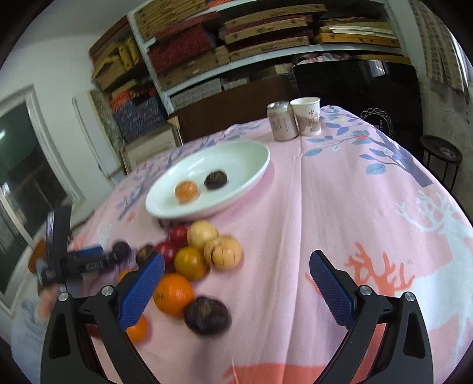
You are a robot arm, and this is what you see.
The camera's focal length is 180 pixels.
In this image, is the dark purple fruit narrower than 19 mm? (yes/no)
No.
In the actual world, the can at [280, 121] is how far from the dark purple fruit at [215, 179]?
A string stretched from the can to the dark purple fruit would measure 214 mm.
Can you estimate how far the white oval plate at [254, 156] is from the paper cup at [307, 115]?
As the crow flies, the paper cup to the white oval plate is 159 mm.
